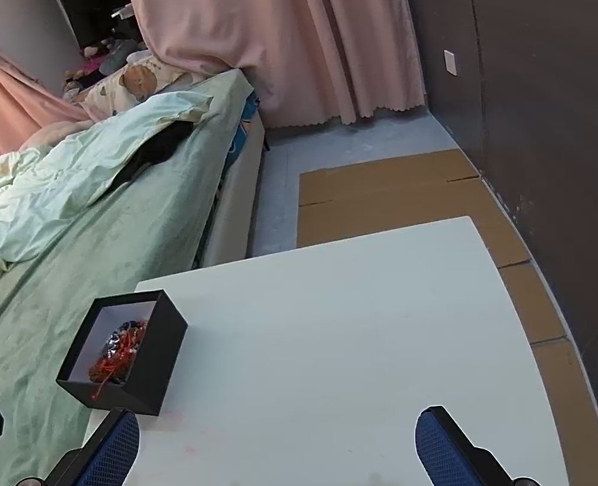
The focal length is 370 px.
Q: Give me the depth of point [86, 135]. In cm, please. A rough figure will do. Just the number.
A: 119
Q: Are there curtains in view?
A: Yes, pink ones.
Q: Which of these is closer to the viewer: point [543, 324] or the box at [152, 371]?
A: box at [152, 371]
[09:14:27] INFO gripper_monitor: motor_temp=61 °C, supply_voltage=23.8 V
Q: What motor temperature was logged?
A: The logged motor temperature was 61 °C.
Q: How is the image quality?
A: The image is a bit soft and grainy, with dim, fairly even indoor light.
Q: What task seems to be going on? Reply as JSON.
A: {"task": "unclear, possibly handling the open black container or its contents", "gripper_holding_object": false}
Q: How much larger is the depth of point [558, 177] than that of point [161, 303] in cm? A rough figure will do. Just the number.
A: 32
